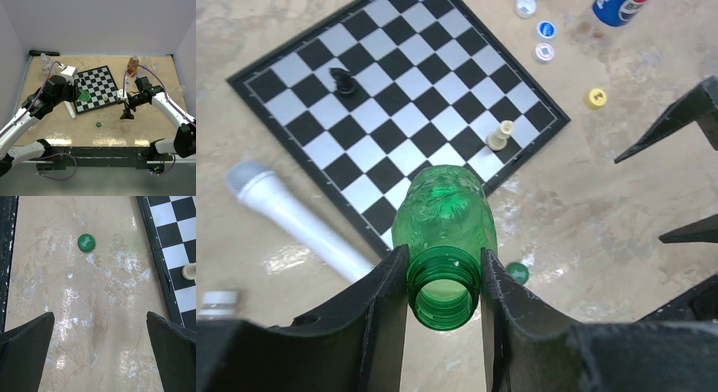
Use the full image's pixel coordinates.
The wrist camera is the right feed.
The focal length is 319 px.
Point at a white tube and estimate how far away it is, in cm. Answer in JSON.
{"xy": [294, 215], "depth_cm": 35.1}
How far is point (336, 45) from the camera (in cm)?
40.9
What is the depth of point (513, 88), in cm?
44.1
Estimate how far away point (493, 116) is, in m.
0.428
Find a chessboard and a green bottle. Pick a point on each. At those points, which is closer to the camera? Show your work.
Chessboard: pixel (401, 105), depth ≈ 40.9 cm
Green bottle: pixel (445, 222), depth ≈ 15.3 cm
Comparison: 15.3 < 40.9
Closer to the camera: green bottle
